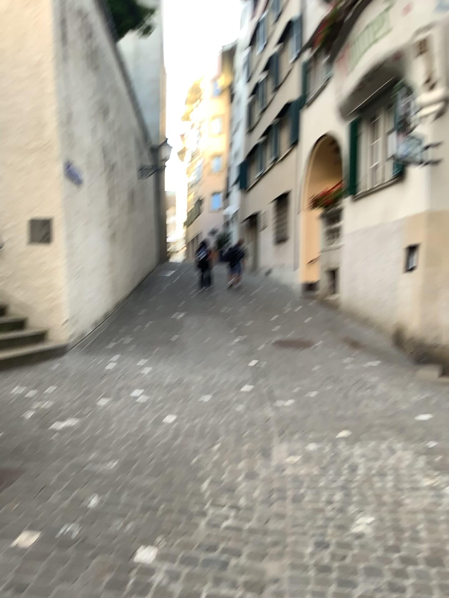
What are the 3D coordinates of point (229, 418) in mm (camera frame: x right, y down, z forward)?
(48, 1063, 4195)

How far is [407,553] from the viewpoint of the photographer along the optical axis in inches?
92.4

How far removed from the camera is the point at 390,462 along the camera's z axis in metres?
3.44

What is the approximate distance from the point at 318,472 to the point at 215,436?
2.84 ft

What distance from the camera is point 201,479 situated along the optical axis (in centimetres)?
314

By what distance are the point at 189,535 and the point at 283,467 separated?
41.9 inches

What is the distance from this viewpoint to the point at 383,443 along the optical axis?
12.3 feet

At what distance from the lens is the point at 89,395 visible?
16.1 ft

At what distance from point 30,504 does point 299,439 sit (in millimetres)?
1999

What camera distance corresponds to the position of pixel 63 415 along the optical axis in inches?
166

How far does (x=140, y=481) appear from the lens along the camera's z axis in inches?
119

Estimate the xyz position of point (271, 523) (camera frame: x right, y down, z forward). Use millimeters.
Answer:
(253, 1223, 2629)

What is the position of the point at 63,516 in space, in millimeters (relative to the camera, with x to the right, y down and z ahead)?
(-831, 1161, 2572)

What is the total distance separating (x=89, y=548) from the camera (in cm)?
230

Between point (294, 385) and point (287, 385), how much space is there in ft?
0.23

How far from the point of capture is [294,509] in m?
2.80
